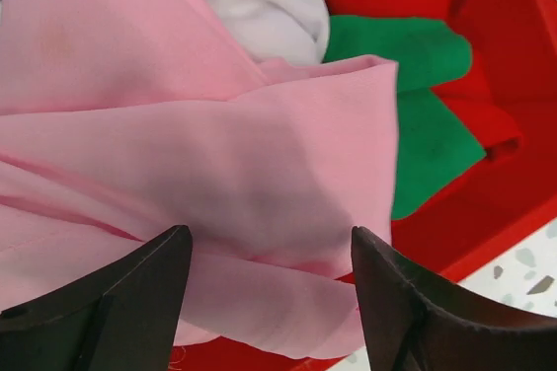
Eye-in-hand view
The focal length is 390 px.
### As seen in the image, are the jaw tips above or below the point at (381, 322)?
The jaw tips appear above the point at (381, 322) in the image.

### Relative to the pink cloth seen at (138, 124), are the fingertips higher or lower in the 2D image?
The fingertips are lower in the 2D image.

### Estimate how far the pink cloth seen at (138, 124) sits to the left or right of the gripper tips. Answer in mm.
44 millimetres to the left to line up with the pink cloth seen at (138, 124).

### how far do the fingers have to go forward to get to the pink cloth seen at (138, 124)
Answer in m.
That'd be 0.019 metres.

